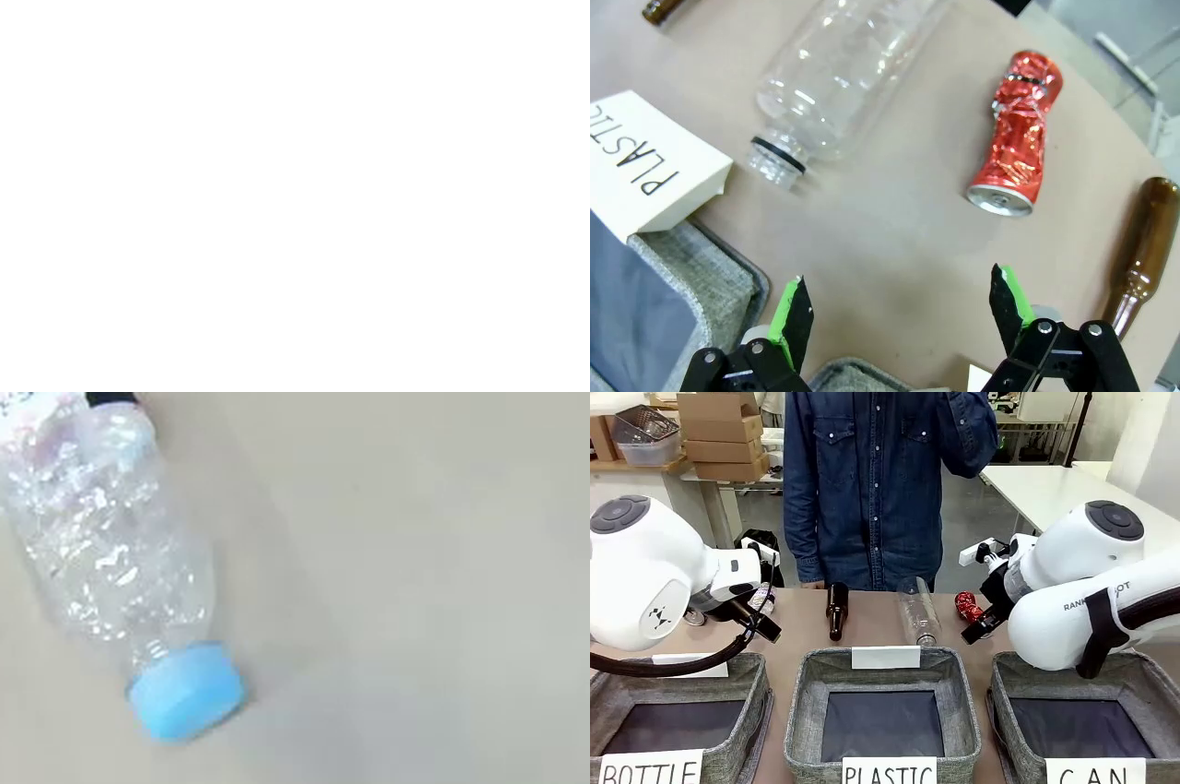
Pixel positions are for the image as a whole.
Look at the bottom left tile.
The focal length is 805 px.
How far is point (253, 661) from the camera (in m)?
0.256
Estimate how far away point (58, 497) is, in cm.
22.8
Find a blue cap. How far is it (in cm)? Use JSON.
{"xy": [187, 691], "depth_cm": 22.2}
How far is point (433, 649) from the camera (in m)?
0.247
